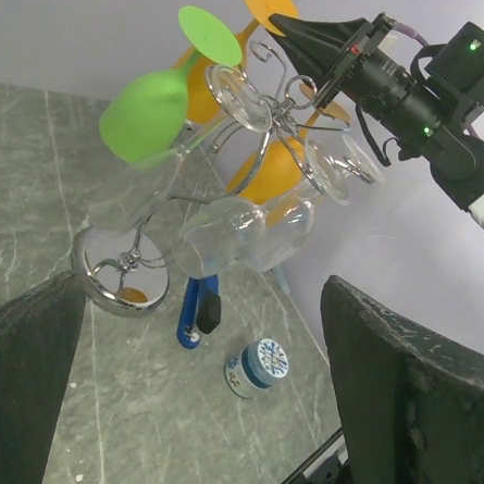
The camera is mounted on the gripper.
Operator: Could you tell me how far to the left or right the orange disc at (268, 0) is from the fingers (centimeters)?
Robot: right: 5 cm
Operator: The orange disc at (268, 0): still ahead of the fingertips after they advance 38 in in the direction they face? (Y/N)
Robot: N
